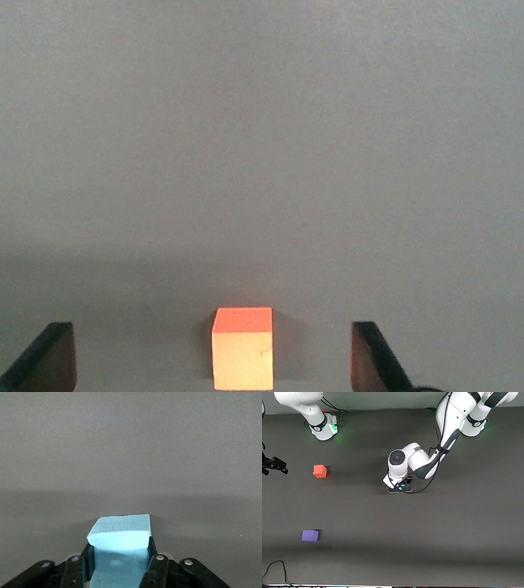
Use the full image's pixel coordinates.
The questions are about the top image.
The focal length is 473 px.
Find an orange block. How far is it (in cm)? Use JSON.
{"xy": [244, 348], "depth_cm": 47.3}
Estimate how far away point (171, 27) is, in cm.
49.4
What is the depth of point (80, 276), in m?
0.53
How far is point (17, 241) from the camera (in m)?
0.53
